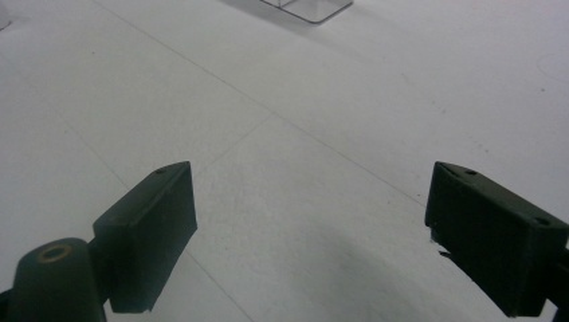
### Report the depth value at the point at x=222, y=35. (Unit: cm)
The camera is 24.4 centimeters from the point at x=222, y=35.

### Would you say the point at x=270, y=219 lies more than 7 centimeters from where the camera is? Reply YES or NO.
YES

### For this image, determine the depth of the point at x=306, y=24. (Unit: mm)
Roughly 251 millimeters.

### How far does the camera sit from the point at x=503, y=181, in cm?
Roughly 15.7 centimeters from the viewpoint.

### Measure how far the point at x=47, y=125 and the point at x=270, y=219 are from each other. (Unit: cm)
Roughly 16.0 centimeters in a straight line.

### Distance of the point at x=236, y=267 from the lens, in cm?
The point at x=236, y=267 sits about 13.4 centimeters away.

